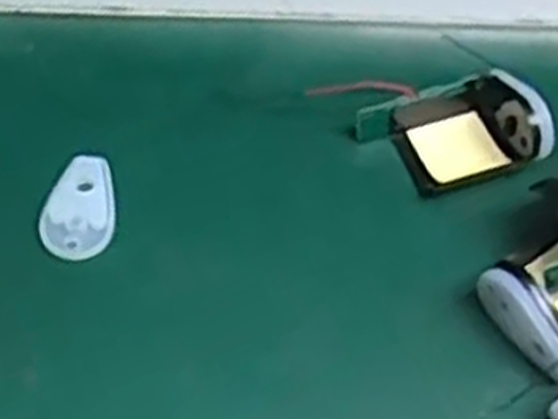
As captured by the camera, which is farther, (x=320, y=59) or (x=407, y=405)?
(x=320, y=59)

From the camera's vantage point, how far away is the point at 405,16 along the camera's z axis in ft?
1.33

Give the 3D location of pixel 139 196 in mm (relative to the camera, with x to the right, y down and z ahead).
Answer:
(-44, -4, 360)

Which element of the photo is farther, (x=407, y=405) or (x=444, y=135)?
(x=444, y=135)

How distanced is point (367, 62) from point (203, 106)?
0.189ft

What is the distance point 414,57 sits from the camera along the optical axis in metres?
0.39

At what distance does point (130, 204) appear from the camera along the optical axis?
35.8cm

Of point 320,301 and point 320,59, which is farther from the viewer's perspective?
point 320,59

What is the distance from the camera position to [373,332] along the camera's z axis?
34.7cm

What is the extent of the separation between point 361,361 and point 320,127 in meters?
0.08

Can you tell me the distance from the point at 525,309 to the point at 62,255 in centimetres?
13.7

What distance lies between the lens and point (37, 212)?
350 mm

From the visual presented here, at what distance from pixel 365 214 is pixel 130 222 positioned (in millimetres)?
74

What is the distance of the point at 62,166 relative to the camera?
0.36m

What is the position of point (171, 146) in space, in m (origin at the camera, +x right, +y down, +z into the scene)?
(-0.035, -0.021, 0.371)

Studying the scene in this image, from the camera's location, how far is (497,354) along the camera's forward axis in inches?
13.46

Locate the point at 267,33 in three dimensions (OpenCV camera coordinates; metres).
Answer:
(-0.004, -0.061, 0.394)

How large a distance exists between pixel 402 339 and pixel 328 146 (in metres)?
0.07

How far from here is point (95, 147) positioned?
36.4cm

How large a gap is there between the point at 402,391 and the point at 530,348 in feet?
0.13

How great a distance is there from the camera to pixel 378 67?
0.39 m
